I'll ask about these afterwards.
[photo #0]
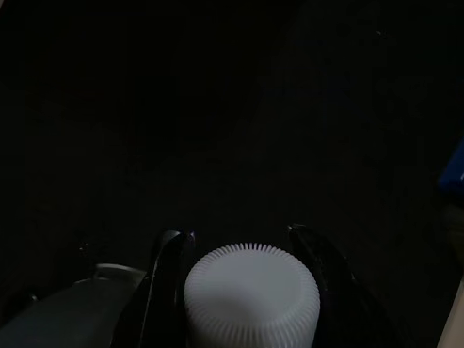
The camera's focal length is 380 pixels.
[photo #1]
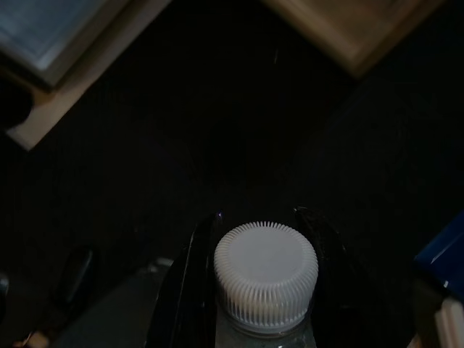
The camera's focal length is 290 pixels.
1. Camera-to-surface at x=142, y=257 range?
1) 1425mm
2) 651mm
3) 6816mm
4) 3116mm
2)
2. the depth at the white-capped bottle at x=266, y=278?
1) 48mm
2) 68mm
2)
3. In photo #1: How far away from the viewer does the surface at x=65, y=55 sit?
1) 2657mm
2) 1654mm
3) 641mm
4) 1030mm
3)
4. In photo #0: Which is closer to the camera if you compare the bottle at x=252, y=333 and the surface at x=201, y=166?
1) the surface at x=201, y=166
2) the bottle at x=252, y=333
2)
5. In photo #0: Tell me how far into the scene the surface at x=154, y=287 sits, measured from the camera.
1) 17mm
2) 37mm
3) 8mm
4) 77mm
4)
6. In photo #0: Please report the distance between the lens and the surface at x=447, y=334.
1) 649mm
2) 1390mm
1)
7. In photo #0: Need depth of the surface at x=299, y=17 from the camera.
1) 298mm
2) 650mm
2)
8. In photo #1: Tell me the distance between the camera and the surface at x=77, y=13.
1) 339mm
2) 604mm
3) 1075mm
2)
